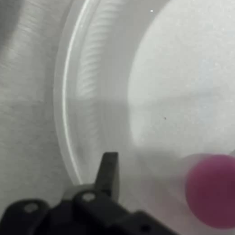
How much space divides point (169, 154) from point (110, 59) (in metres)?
0.069

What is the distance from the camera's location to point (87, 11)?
0.555 feet

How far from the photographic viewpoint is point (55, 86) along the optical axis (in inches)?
6.94

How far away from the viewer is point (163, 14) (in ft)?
0.606

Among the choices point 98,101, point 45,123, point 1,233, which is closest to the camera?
point 1,233

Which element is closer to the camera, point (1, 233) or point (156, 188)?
point (1, 233)

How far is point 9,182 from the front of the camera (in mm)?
215

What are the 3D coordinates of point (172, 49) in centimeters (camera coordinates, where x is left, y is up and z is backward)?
(-3.2, 3.9, -19.0)

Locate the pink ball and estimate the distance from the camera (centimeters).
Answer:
(222, 192), 18.6 centimeters

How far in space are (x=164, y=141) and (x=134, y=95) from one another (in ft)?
0.111

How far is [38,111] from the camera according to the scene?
20.6cm

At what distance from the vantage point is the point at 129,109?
0.196 meters

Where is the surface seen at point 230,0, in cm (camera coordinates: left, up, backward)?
(-6.4, 6.6, -18.3)

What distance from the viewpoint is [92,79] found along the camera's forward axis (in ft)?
0.584

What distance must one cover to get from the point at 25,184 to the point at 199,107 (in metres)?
0.120

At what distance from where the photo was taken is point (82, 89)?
17.7cm

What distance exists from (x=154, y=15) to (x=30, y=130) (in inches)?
3.99

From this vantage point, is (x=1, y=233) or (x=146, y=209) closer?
(x=1, y=233)
